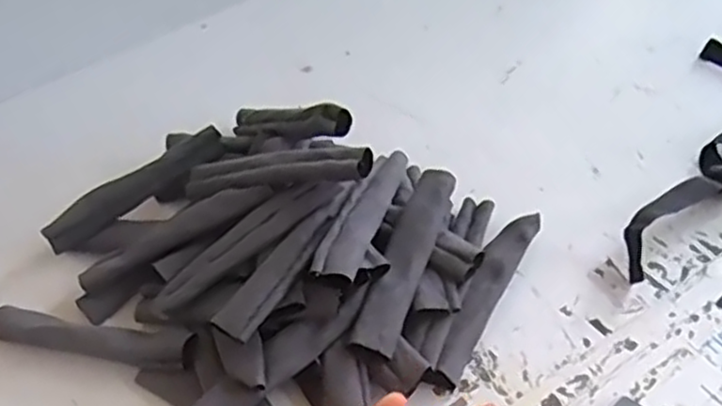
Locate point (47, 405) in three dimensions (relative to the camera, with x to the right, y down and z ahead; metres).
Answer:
(-0.255, 0.165, 0.575)

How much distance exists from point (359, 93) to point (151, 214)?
275 millimetres

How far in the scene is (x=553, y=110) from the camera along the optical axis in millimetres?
768

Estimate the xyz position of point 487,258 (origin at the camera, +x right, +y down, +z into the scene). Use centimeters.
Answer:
(11.0, 4.8, 61.2)

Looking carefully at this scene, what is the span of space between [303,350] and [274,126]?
0.239m

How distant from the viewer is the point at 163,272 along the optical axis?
1.981 feet

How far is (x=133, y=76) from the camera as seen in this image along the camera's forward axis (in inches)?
37.51

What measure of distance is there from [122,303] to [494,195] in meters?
0.360

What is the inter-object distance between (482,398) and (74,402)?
327 millimetres

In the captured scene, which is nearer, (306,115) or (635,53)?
(306,115)

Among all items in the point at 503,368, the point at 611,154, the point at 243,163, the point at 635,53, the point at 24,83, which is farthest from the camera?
the point at 24,83

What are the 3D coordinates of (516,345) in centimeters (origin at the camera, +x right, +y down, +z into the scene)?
(12.7, 11.6, 57.7)

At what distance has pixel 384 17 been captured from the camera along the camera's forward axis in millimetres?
888

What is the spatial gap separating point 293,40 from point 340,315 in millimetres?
427

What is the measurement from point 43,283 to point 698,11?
81.0 cm

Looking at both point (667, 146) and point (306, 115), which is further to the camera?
point (667, 146)

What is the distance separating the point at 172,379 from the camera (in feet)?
1.868

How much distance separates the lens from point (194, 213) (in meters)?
0.617

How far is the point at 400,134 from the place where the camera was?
2.568ft

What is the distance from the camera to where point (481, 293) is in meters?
0.595

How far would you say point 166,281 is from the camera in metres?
0.603

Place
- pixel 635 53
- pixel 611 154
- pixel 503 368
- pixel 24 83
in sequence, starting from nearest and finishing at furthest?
pixel 503 368
pixel 611 154
pixel 635 53
pixel 24 83

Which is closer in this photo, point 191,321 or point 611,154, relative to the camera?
point 191,321
